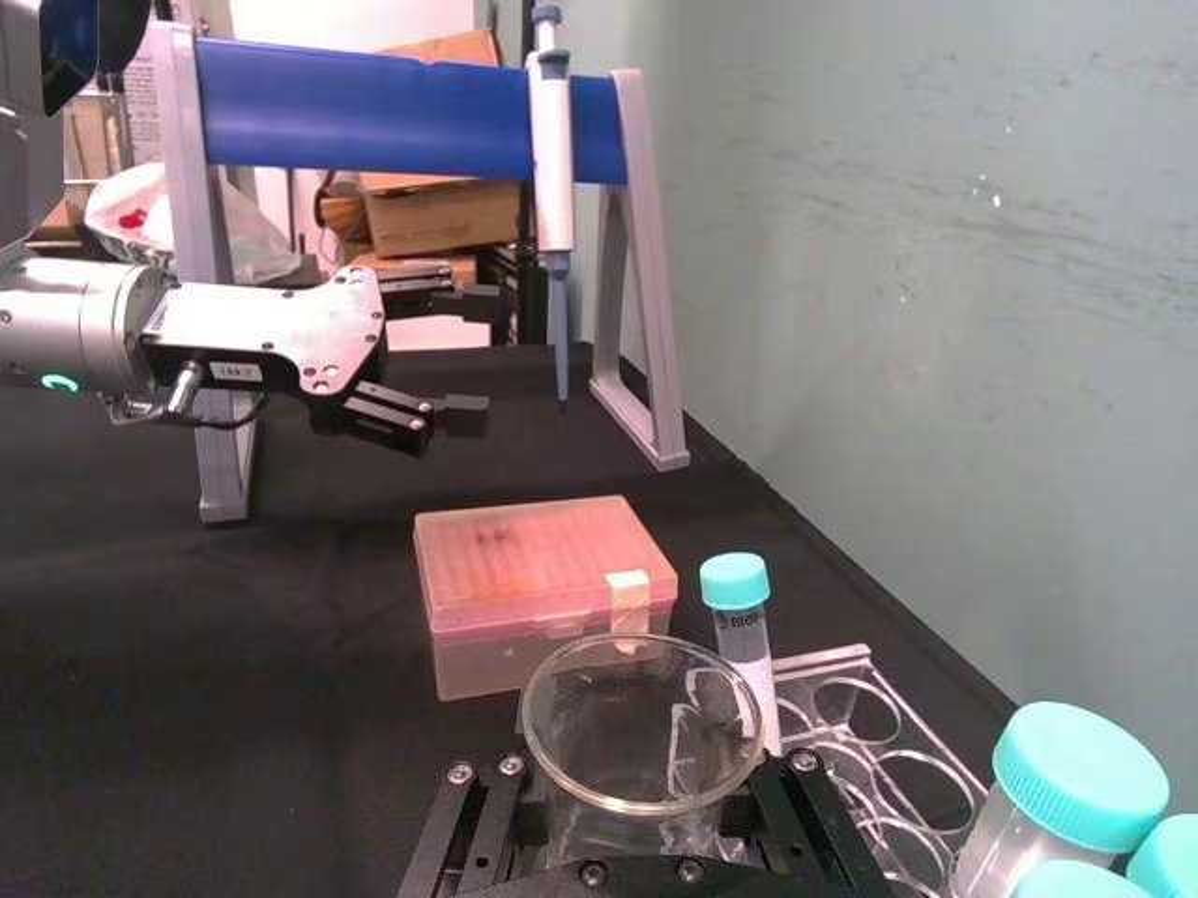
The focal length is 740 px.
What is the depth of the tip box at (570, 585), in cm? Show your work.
True size ≈ 12.0 cm
Opposite edges: (423, 609), (672, 569)
Size in pixels = √((672 - 423)² + (609 - 569)²) = 252 px
Depth = focal length · true size / size in pixels = 740 · 12.0 / 252 = 35.2 cm
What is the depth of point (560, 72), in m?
0.459
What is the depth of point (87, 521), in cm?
45.1
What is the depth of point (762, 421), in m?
1.036
